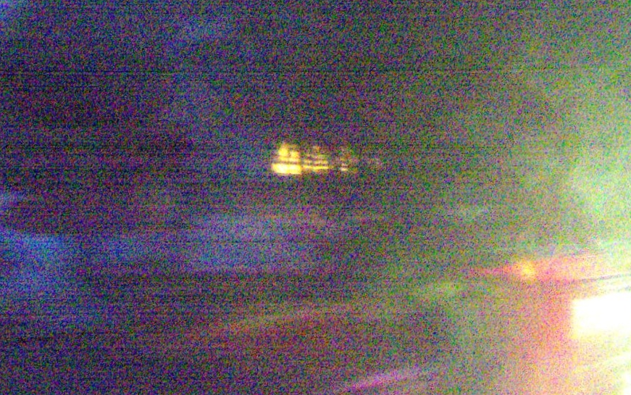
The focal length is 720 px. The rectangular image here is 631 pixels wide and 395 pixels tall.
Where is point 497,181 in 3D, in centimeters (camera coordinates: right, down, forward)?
(241, -21, 1020)

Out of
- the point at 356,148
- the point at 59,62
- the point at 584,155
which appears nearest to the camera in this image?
the point at 356,148

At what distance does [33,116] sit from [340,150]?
1348 cm

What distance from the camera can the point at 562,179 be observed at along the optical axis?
1157 cm

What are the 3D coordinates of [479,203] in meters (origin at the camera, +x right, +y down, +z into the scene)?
(2.13, 0.08, 9.92)

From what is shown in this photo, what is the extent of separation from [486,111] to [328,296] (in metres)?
4.25

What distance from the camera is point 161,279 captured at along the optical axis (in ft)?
24.9

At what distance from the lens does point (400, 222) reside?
342 inches

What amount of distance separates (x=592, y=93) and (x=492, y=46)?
4427mm

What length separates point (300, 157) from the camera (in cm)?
737

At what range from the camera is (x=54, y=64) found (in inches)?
697

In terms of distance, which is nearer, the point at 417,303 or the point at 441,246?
the point at 417,303

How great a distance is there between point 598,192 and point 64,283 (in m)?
8.34

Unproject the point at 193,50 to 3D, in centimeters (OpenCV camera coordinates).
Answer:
(-127, -146, 735)

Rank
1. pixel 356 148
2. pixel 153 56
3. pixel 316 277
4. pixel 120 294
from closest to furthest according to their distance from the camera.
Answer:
pixel 120 294, pixel 356 148, pixel 316 277, pixel 153 56

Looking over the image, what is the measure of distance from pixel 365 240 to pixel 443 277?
1563 millimetres

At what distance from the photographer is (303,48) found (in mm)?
7523

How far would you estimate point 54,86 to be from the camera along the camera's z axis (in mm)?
17400

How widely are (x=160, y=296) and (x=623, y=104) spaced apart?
27.3 ft

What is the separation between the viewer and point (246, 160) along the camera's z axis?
669 centimetres

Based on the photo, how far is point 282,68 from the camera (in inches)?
277

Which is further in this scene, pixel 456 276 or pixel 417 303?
pixel 456 276

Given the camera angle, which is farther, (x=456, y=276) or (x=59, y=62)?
(x=59, y=62)
